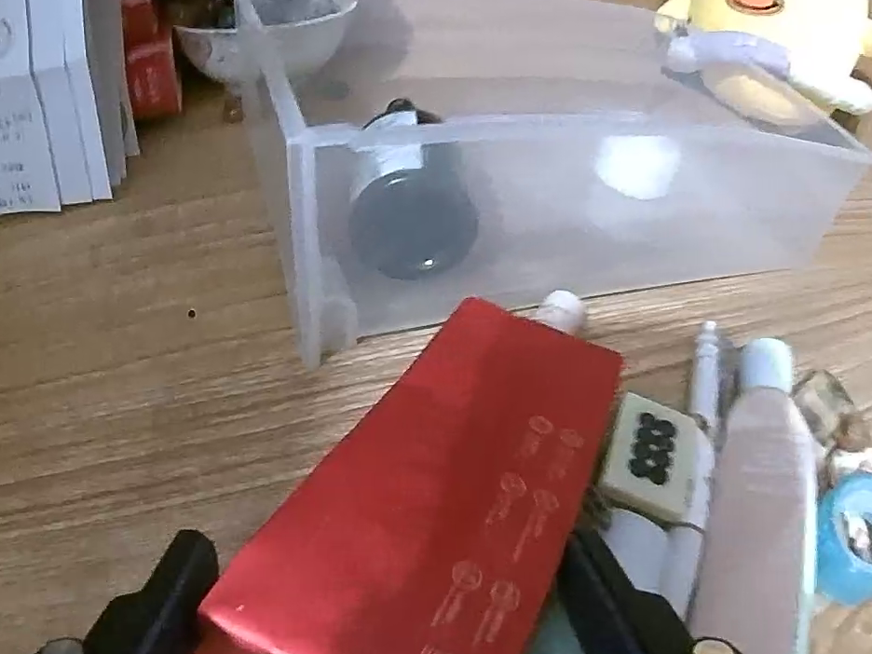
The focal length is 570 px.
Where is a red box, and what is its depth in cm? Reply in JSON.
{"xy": [428, 535], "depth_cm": 10.7}
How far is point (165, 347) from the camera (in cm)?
17.9
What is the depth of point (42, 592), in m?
0.125
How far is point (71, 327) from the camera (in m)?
0.182
